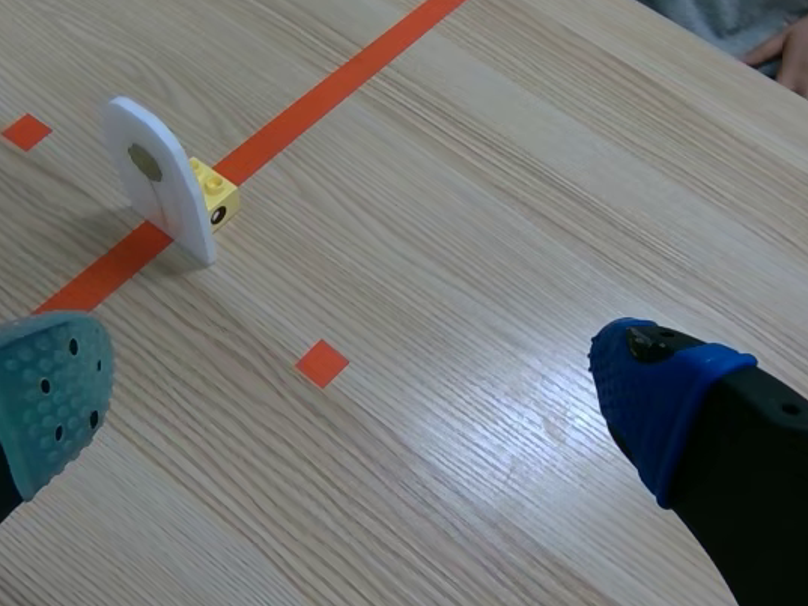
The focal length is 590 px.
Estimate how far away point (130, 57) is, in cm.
36.3
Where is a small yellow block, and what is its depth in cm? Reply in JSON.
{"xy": [221, 197], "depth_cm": 30.6}
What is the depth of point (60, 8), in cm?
37.2
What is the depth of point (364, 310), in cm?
31.5
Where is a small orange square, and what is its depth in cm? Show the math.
Position in the image: (322, 363)
Edge pixels: (309, 377), (335, 350)
Apparent span = √((335 - 309)² + (377 - 350)²) = 37 px
Actual span ≈ 1.9 cm
Distance from the camera = focal length · actual span / apparent span = 590 · 1.9 / 37 = 30.3 cm
